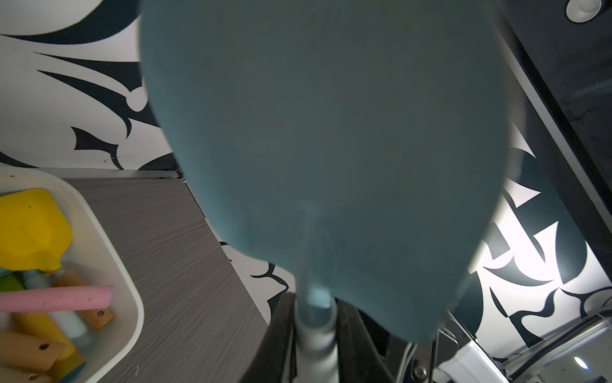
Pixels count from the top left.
the surface at (x=123, y=286) observed depth: 29.3 cm
the surface at (x=77, y=153) depth value: 39.7 cm
the surface at (x=64, y=83) depth estimate: 28.8 cm
lens-to-surface at (x=152, y=329) distance: 36.6 cm
measured depth of the surface at (x=551, y=244): 62.6 cm
depth to the surface at (x=60, y=200): 29.1 cm
sensor-to-surface at (x=551, y=224) distance: 62.3 cm
